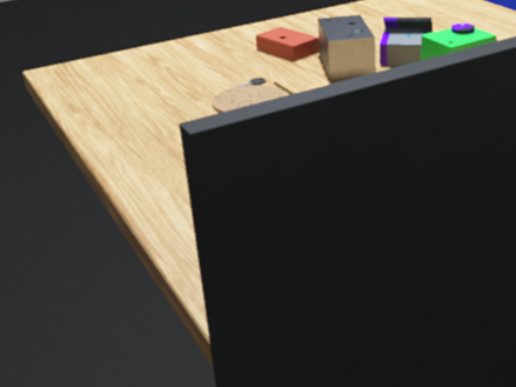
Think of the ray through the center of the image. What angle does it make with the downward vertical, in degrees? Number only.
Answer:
61
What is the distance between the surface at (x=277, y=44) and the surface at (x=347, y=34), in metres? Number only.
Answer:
0.142
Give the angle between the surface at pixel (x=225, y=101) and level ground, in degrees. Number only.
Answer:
0
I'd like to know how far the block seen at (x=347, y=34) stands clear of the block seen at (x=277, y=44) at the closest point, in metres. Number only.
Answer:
0.006
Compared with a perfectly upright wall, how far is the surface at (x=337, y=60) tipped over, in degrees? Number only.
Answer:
0
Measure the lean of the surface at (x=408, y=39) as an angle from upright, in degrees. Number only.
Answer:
89
